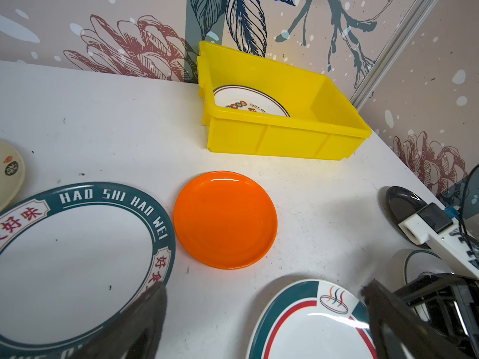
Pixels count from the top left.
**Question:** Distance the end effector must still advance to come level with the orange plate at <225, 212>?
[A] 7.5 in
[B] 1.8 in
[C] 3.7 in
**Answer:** A

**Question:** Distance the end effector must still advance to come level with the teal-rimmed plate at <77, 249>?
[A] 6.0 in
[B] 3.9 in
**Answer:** B

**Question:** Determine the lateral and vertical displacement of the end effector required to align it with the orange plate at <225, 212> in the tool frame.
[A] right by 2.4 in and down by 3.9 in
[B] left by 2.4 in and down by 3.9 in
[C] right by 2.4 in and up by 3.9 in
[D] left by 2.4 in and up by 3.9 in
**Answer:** B

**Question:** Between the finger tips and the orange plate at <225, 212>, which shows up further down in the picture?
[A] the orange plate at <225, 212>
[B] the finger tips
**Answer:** B

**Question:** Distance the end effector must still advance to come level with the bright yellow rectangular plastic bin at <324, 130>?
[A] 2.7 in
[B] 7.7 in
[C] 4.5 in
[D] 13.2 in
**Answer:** D

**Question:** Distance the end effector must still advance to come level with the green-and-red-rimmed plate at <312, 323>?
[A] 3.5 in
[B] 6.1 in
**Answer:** A

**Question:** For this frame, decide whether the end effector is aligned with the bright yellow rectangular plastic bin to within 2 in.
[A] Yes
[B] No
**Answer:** B

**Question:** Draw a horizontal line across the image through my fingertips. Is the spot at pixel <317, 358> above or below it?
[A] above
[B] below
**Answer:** B

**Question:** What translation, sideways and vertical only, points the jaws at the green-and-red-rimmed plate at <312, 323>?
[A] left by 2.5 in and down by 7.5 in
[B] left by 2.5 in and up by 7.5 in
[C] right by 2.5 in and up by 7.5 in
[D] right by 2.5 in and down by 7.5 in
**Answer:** D

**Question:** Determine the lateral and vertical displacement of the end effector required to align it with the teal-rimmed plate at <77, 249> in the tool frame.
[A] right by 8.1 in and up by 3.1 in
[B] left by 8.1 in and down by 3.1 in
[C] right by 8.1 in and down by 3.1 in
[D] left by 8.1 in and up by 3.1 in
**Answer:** B

